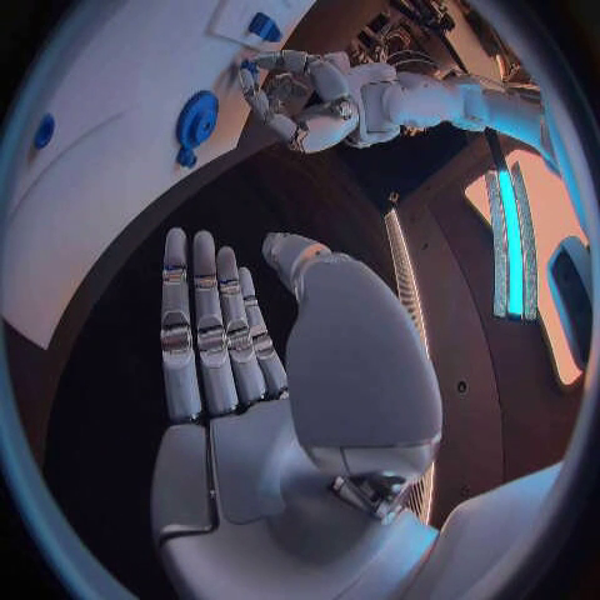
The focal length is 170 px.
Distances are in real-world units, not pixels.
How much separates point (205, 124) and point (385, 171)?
2975mm

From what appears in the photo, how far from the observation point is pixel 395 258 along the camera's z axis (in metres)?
2.214

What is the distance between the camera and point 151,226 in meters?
0.190

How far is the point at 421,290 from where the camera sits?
5.547 ft

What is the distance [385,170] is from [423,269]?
1440mm

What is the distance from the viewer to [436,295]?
1.487 metres

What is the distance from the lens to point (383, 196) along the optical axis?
245.9 centimetres

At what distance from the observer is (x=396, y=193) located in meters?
2.335

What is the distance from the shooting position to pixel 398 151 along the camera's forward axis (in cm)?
194.0

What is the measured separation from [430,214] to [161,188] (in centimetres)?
276.9

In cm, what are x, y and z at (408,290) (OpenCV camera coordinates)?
(142.8, -9.2, 186.2)

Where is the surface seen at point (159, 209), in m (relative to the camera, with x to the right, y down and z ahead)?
(-0.208, -0.110, 0.192)

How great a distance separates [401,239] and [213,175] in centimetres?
265.9

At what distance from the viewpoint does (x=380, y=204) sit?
255.5 centimetres

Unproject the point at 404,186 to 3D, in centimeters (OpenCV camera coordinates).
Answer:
(180.5, -150.4, 221.7)

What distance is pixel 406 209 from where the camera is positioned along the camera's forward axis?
223.5cm

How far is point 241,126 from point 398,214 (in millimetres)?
2959
